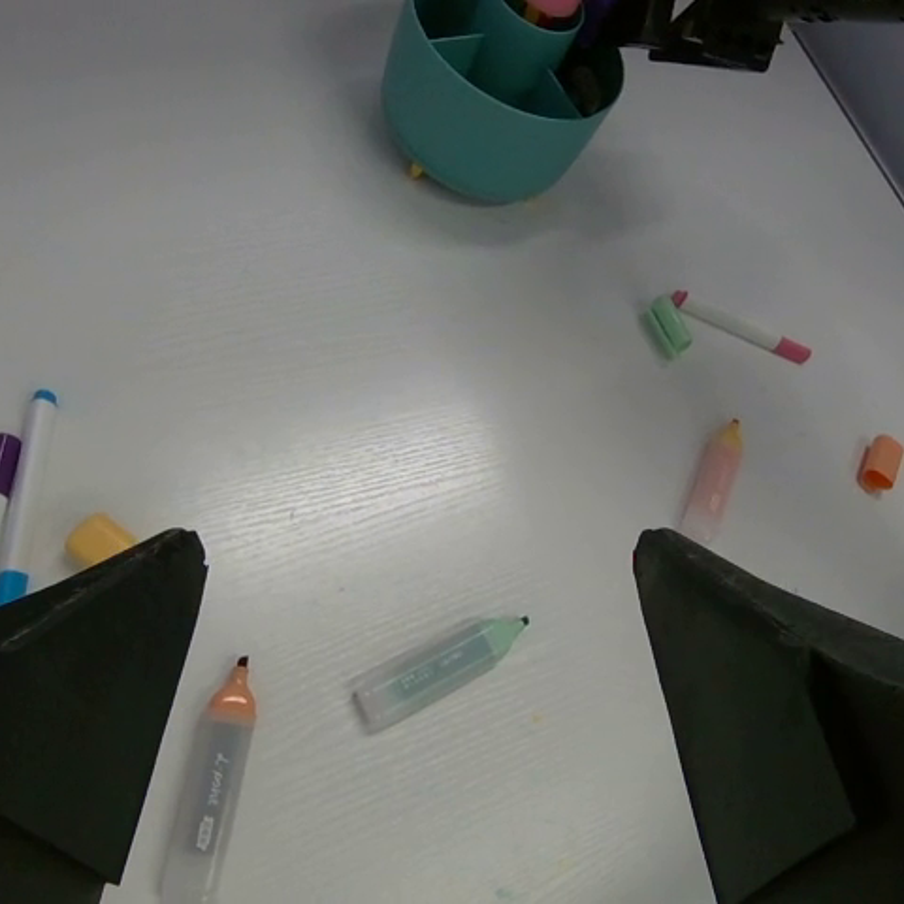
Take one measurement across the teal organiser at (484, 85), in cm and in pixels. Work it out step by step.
Physical span ~ 14.2 cm
Opposite edges: (382, 87), (604, 114)
Apparent span = sqrt((604 - 382)**2 + (114 - 87)**2) = 224 px
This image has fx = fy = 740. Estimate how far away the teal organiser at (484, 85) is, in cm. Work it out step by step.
Distance from the camera = focal length * physical span / apparent span = 740 * 14.2 / 224 = 46.9 cm
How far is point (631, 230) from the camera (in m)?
0.564
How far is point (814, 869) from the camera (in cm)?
8.1
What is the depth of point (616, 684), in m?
0.416
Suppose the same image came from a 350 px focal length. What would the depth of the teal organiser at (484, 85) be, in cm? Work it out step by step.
Distance from the camera = focal length * physical span / apparent span = 350 * 14.2 / 224 = 22.2 cm
